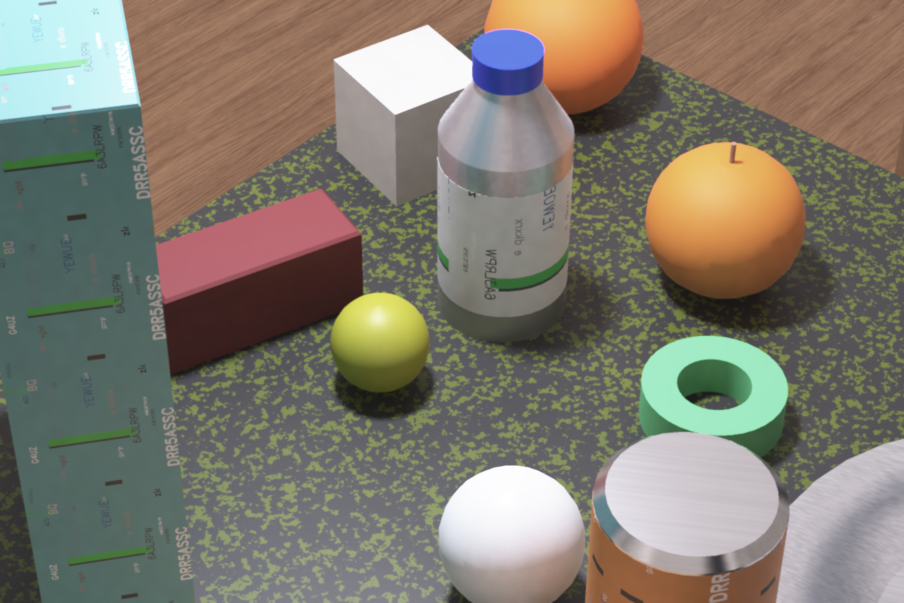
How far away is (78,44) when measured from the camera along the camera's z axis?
637 mm

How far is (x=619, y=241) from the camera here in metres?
1.01

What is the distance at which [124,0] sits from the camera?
2.83 meters

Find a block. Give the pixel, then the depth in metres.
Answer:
(257, 277), 0.931 metres

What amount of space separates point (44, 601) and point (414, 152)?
13.88 inches

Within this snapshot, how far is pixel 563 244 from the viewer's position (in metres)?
0.94

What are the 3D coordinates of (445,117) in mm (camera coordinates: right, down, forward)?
(-3, -79, 916)

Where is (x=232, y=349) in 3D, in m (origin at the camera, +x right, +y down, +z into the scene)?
(-0.097, 0.021, 0.949)

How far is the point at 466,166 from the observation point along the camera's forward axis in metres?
0.90

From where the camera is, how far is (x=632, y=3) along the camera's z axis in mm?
1061

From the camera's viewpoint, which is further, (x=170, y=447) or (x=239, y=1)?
(x=239, y=1)

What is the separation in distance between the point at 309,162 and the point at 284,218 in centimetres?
10.8

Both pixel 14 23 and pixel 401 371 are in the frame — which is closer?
pixel 14 23

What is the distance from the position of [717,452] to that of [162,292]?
0.29 meters

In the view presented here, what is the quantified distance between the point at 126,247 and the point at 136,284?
1.5 centimetres

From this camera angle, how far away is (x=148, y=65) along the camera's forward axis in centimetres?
271.9

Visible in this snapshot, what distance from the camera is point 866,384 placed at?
0.94 m

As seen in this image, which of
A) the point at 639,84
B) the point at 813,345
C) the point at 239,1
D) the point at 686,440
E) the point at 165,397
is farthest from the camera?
the point at 239,1

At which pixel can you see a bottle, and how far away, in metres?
(504, 195), 0.904 metres
